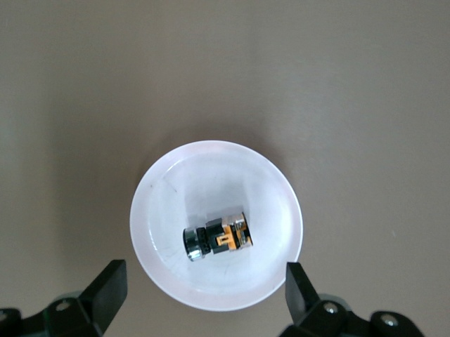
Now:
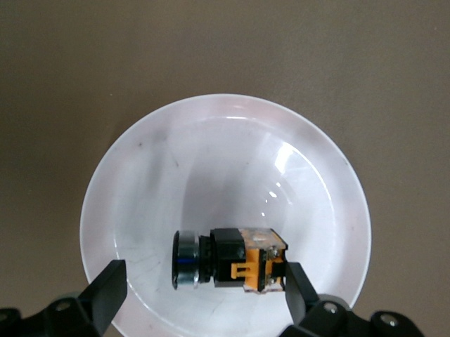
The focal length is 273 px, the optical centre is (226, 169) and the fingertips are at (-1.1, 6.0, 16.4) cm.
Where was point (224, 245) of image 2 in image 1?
[210, 228]
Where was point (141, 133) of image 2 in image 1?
[150, 179]
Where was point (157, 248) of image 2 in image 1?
[180, 243]
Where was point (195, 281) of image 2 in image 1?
[200, 254]
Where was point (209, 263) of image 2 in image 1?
[205, 241]
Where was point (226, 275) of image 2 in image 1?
[215, 245]
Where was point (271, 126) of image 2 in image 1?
[221, 152]
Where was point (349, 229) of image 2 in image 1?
[288, 198]
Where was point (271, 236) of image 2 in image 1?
[240, 216]
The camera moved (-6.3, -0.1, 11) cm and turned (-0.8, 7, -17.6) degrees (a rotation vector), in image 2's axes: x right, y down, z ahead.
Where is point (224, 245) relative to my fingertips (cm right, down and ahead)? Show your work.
In image 1: (210, 228)
Lens distortion: small
Corrected for the turn = (210, 228) rotated by (0.8, -7, 17.6) degrees = (160, 212)
Disparity in x = 160 - 224 = -64 px
Pixels from centre = 160 - 226 = -66 px
Depth = (focal length · move right - pixels from centre · move ahead) / disparity = (273 · (-6.3) - (-66) · 11) / (-64) = (-1719.9 - (-726)) / (-64) = -993.9 / (-64) = 15.5 cm
Right of the camera = (x - centre x) · depth / focal length = (224 - 226) · 15.5 / 273 = -0.1 cm
Down from the camera = (y - centre y) · depth / focal length = (245 - 169) · 15.5 / 273 = 4.3 cm
Offset = (right, down, depth) - fingertips = (-0.1, 4.3, 15.5) - (-1.1, 6.0, 16.4) = (1.0, -1.7, -0.9) cm
Would closing now pinch that exact spot? maybe
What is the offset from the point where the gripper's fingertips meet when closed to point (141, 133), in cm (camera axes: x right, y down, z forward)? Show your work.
In image 1: (150, 179)
Lens distortion: small
Corrected for the turn = (150, 179) rotated by (0.8, -7, 17.6) degrees = (114, 146)
Disparity in x = 114 - 141 = -27 px
Pixels from centre = 114 - 226 = -112 px
Depth = (focal length · move right - pixels from centre · move ahead) / disparity = (273 · (-6.3) - (-112) · 11) / (-27) = (-1719.9 - (-1232)) / (-27) = -487.9 / (-27) = 18.1 cm
Right of the camera = (x - centre x) · depth / focal length = (141 - 226) · 18.1 / 273 = -5.6 cm
Down from the camera = (y - centre y) · depth / focal length = (133 - 169) · 18.1 / 273 = -2.4 cm
Offset = (right, down, depth) - fingertips = (-5.6, -2.4, 18.1) - (-1.1, 6.0, 16.4) = (-4.5, -8.4, 1.7) cm
Would closing now pinch that exact spot? no
